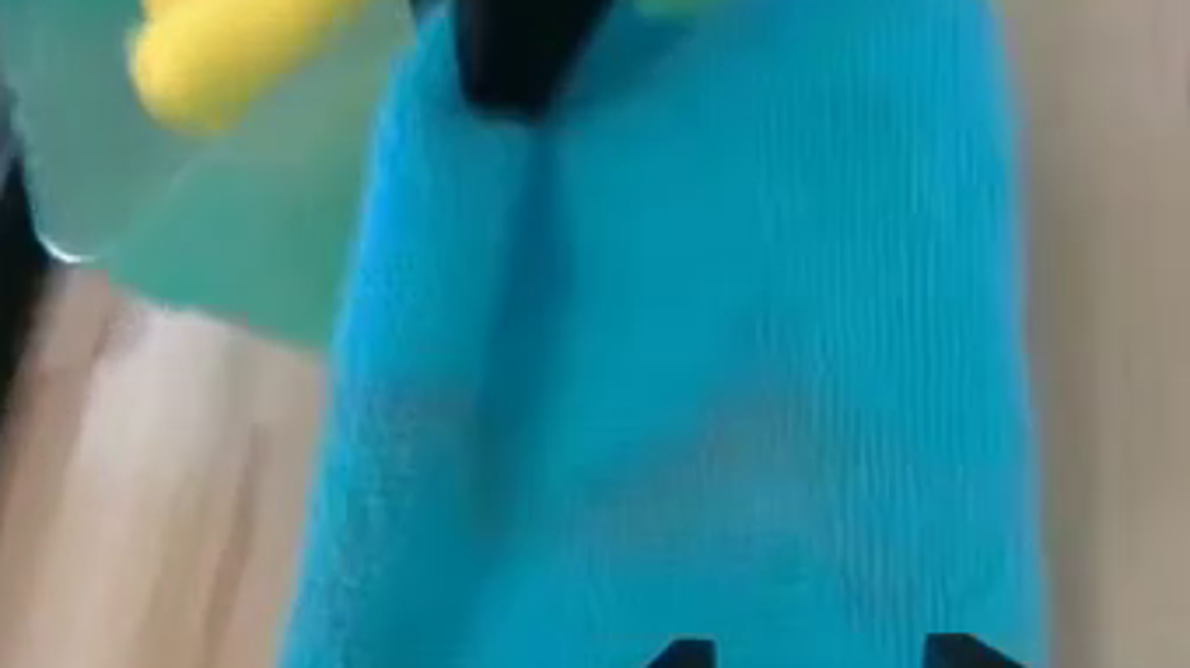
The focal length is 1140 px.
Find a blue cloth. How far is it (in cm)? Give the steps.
Location: (677, 438)
Edge pixels: (332, 421), (1034, 527)
Size in pixels = √((1034 - 332)² + (527 - 421)²) = 710 px
Physical size ≈ 8.1 cm
Depth = focal length · physical size / size in pixels = 1140 · 8.1 / 710 = 13.0 cm
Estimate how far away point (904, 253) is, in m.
0.14
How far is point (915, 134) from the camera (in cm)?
14.7
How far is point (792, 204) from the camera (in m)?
0.15
